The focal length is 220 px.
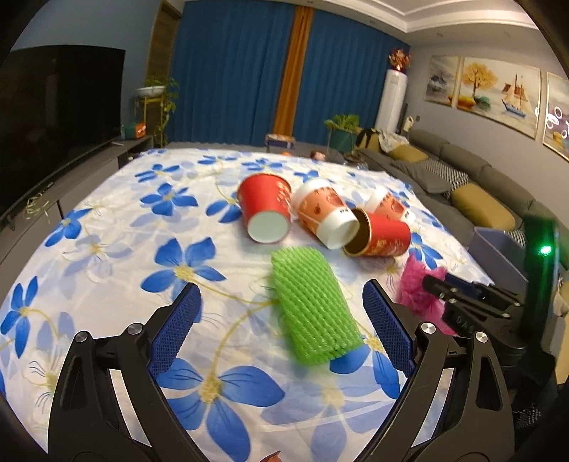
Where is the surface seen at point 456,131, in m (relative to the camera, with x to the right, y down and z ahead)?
(2.113, -1.147, 1.788)

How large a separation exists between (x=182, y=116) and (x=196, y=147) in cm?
62.8

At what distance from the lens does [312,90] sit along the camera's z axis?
2722mm

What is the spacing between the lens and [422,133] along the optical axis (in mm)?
2266

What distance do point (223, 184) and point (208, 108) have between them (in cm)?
303.7

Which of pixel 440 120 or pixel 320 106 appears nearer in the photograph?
pixel 440 120

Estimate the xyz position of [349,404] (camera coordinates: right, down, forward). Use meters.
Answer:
(0.052, 0.138, 0.118)

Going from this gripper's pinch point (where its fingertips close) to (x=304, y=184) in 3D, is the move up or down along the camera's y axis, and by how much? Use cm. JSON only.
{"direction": "up", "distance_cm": 9.1}

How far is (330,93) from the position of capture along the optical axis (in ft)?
9.059

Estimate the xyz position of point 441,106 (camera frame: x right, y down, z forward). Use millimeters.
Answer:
(2119, -1589, 1953)

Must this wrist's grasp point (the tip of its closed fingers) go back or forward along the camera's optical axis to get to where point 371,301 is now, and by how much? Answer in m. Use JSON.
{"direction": "back", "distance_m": 0.029}

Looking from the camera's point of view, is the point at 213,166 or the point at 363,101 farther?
the point at 363,101

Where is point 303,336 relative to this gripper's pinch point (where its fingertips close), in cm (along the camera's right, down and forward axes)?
(1.7, 4.8, 1.6)

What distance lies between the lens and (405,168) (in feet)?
5.970

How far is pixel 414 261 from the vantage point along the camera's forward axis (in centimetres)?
21.4

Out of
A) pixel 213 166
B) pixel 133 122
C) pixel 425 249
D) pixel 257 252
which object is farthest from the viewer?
pixel 133 122

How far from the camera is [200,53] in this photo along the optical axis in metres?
2.232

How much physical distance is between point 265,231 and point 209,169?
0.270 metres

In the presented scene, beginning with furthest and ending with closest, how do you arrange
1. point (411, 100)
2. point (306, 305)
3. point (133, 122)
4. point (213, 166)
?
point (411, 100) > point (133, 122) > point (213, 166) > point (306, 305)

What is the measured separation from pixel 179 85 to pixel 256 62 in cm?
118.0

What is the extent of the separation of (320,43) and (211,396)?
3608 mm

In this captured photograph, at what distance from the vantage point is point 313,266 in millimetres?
211

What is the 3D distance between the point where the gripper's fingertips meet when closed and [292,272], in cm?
7.0

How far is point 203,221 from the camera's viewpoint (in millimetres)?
286

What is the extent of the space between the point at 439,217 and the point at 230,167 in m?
1.413

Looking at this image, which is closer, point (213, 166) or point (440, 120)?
point (213, 166)

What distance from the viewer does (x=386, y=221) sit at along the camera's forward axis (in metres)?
0.253
